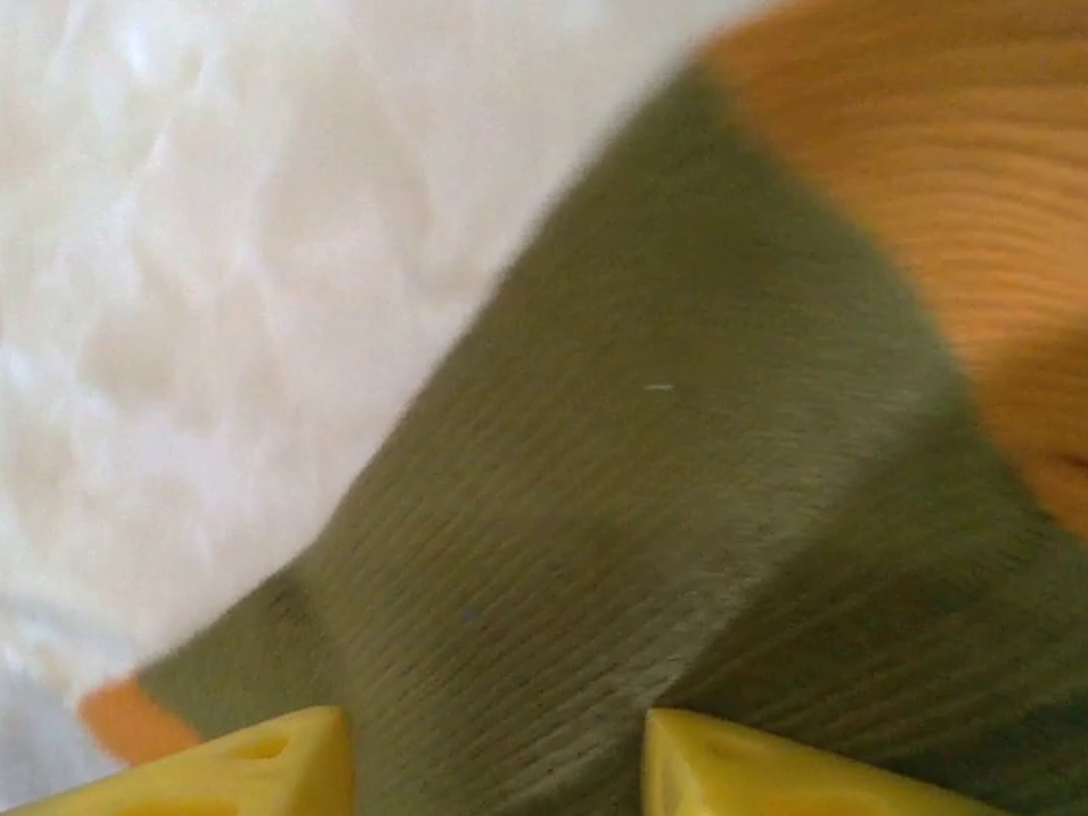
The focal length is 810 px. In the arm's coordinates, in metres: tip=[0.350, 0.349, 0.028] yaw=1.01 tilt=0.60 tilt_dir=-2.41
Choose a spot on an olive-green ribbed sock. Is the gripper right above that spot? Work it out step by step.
Olive-green ribbed sock: at (660, 537)
Where the gripper would land: (541, 706)
Gap right in the image ≈ 0.012 m
Gap up in the image ≈ 0.025 m
Image right, in the arm's axes = (cos(yaw), sin(yaw)) = (cos(1.01), sin(1.01)) = (0.532, 0.847)
Image up, in the arm's axes = (-sin(yaw), cos(yaw)) = (-0.847, 0.532)
Move = gap right · image right + gap up · image up = 0.012 · (0.532, 0.847) + 0.025 · (-0.847, 0.532) = (-0.015, 0.023) m
Target = tip + move = (0.350, 0.349) + (-0.015, 0.023) = (0.335, 0.372) m
Distance to move = √((-0.015)² + 0.023²) = 0.027 m
Lined up (within 0.02 m)? 0.027 ≥ 0.02, so no
